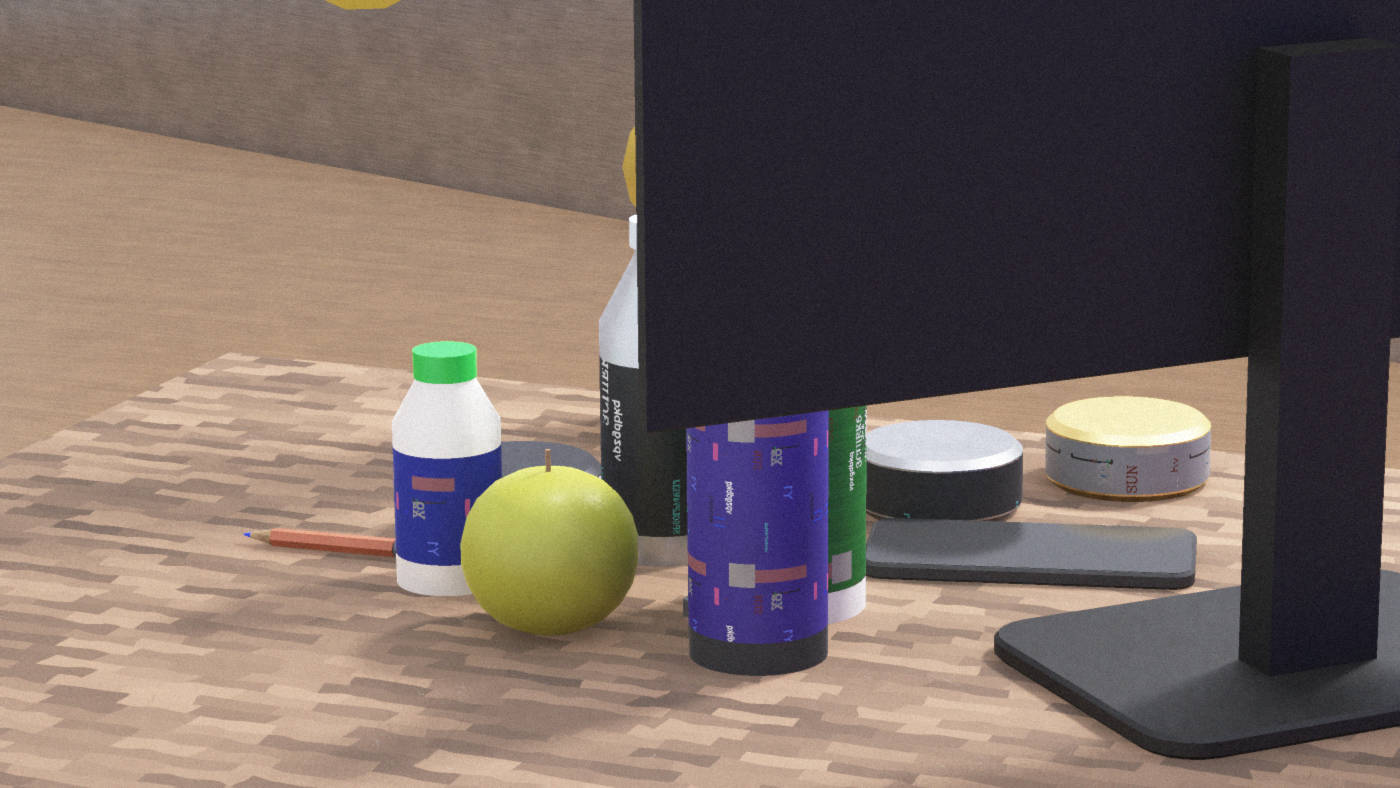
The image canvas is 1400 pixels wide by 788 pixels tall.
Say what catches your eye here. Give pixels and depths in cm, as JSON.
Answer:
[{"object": "pencil", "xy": [326, 541], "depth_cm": 177.2}]

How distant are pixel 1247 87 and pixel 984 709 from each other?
0.29 meters

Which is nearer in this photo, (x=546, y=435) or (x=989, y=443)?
(x=989, y=443)

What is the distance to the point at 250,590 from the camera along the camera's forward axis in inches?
67.65

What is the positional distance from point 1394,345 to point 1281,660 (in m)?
3.14

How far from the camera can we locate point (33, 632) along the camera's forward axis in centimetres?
166.1

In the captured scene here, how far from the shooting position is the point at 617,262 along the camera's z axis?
17.129 ft

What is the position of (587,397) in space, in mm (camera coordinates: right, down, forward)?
(-64, 2, 2053)

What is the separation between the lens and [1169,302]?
5.001ft

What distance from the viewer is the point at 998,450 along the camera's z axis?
181.3 cm

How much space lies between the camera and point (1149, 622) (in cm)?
163.0

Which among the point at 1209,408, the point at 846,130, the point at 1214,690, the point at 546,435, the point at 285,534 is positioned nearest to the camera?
the point at 846,130

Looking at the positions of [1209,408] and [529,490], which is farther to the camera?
[1209,408]

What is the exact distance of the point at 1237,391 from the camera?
4501mm

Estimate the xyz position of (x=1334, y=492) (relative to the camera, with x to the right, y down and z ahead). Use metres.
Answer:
(0.272, 0.042, 1.550)

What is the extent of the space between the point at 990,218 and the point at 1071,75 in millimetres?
67

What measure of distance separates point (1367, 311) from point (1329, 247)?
0.118ft

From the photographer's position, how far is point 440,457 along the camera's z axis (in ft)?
5.54
